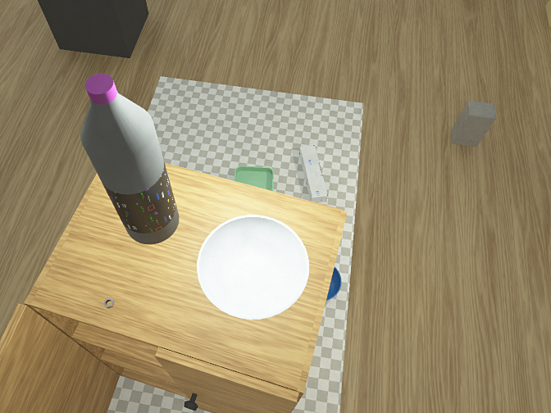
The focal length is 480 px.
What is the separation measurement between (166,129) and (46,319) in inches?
36.95

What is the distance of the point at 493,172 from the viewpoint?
2558 mm

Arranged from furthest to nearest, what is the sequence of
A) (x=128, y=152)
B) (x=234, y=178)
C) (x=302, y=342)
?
1. (x=234, y=178)
2. (x=302, y=342)
3. (x=128, y=152)

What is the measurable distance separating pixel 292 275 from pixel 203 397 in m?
0.37

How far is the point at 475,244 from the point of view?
7.687 feet

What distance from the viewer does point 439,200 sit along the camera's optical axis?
2458mm

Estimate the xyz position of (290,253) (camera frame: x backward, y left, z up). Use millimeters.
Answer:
(-728, -23, -72)

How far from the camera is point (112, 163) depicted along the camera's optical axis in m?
0.55

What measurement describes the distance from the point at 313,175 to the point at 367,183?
3.528 feet

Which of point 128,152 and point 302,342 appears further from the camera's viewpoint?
point 302,342

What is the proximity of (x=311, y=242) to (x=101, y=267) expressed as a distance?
33.1 cm

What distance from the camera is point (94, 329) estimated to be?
86.5cm

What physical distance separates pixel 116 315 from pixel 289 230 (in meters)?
0.28

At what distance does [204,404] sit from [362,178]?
169.4 centimetres

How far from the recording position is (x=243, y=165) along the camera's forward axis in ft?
4.92

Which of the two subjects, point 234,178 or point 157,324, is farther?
point 234,178

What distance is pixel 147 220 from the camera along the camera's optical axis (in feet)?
2.23

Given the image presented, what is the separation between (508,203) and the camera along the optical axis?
8.092 feet

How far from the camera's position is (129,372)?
119.1cm

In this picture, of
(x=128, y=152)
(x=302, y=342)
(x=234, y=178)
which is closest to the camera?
(x=128, y=152)

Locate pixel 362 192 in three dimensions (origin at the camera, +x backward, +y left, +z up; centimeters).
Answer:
(-246.3, -44.2, 7.4)

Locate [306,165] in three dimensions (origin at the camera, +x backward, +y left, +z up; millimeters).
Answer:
(-1494, -95, 130)
